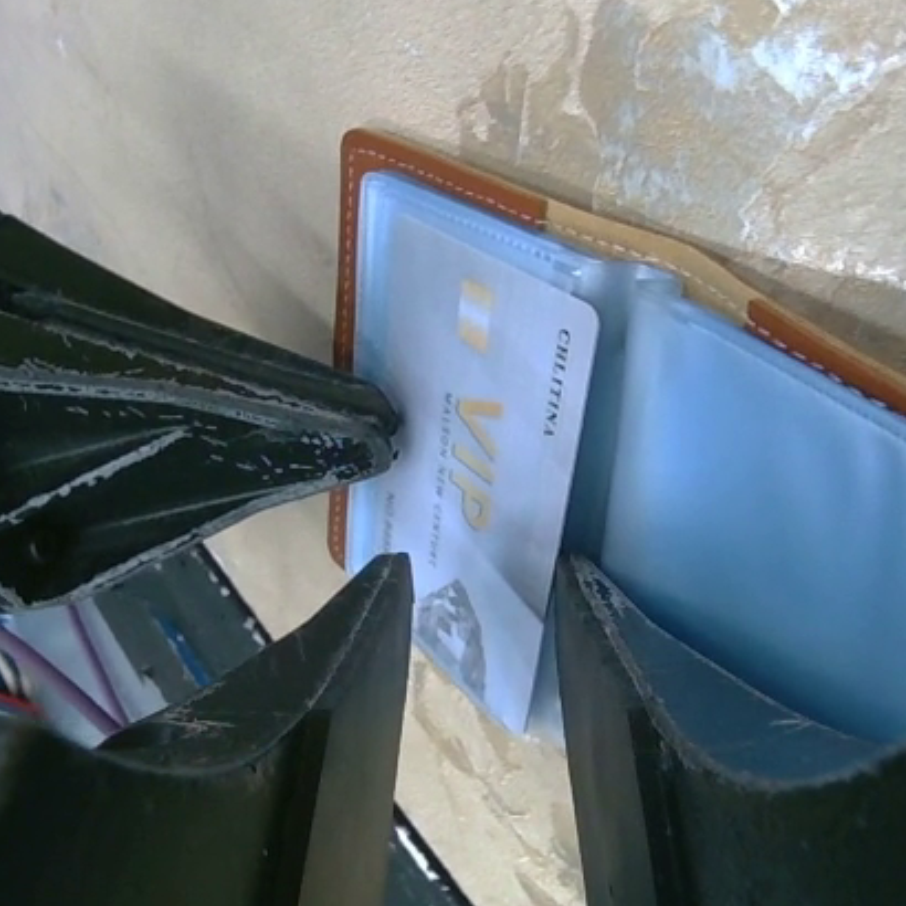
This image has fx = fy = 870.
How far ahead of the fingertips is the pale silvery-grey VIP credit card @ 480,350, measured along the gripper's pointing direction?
0.025 meters
